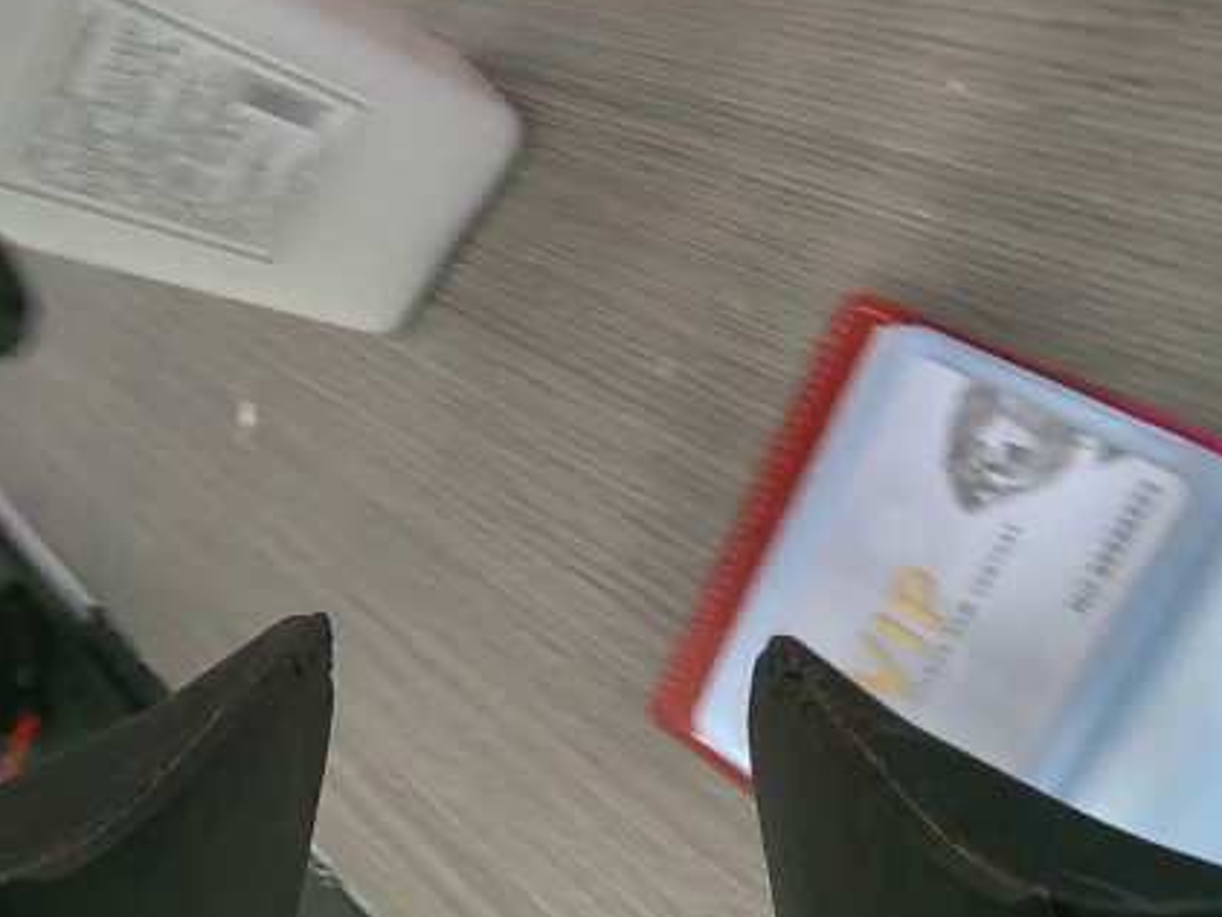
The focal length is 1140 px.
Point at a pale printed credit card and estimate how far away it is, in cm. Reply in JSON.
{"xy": [979, 561], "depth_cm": 20.4}
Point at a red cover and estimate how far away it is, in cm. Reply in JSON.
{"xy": [837, 358], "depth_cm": 23.6}
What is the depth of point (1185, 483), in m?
0.184
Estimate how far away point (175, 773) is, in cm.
9.4
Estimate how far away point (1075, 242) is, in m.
0.208
